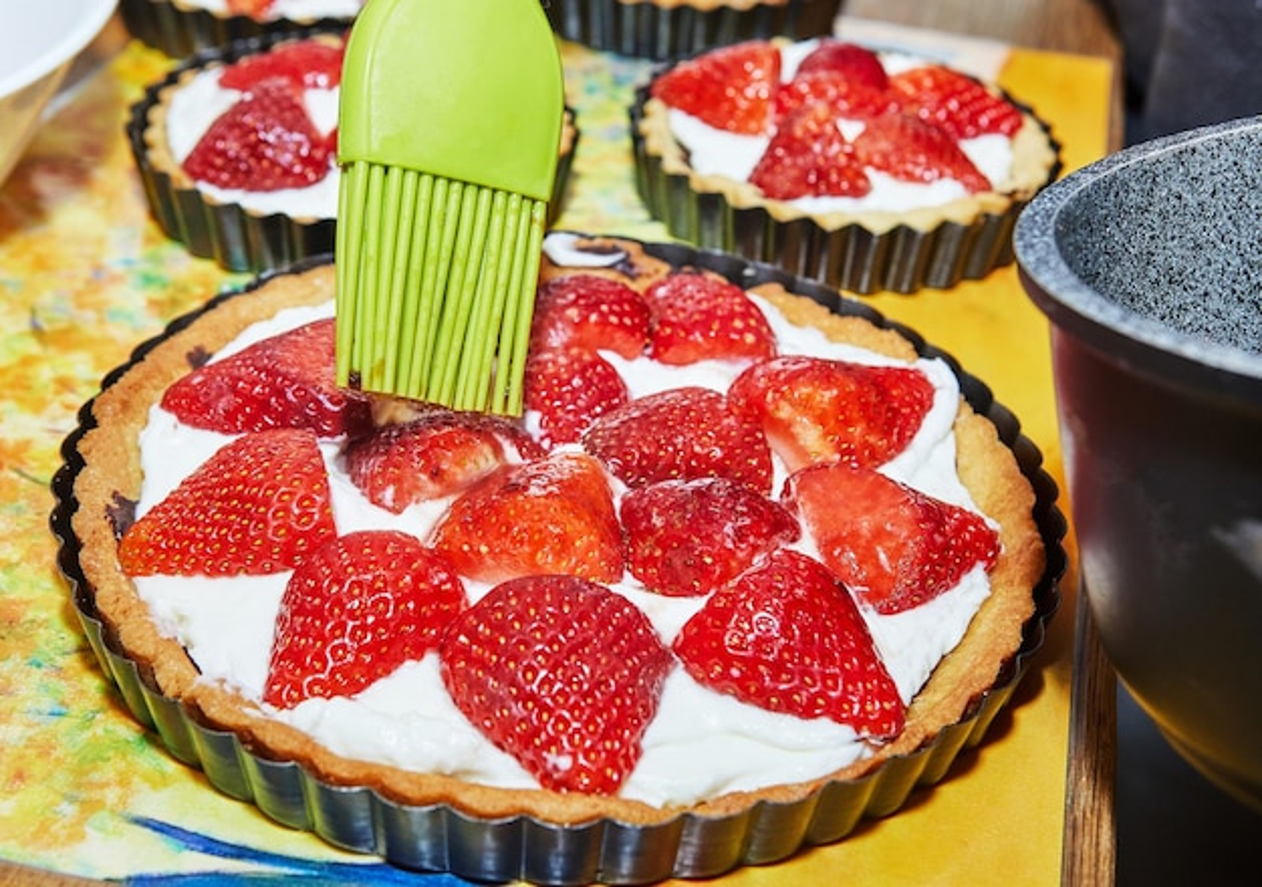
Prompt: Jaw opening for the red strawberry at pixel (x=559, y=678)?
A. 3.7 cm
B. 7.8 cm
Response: A

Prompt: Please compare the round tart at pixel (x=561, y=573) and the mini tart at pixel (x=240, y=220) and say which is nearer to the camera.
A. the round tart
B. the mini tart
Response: A

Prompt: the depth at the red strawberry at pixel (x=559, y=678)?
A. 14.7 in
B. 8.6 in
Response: A

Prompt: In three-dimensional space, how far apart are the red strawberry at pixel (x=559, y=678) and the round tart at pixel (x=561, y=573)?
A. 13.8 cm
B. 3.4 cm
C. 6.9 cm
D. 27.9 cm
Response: B

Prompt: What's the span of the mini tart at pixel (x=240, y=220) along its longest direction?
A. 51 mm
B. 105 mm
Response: B

